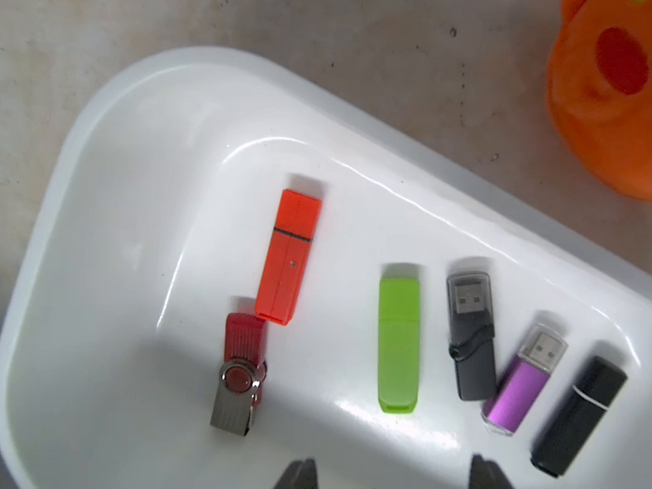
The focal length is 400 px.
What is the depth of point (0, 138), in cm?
18.5
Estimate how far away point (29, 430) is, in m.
0.137
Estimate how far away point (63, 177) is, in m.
0.120
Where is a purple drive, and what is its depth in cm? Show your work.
Pixel: (528, 374)
Endpoints: (494, 428), (553, 331)
Size in the image = √((553 - 494)² + (428 - 331)²) = 114 px
Physical size ≈ 5.0 cm
Distance from the camera = focal length · physical size / size in the image = 400 · 5.0 / 114 = 17.5 cm
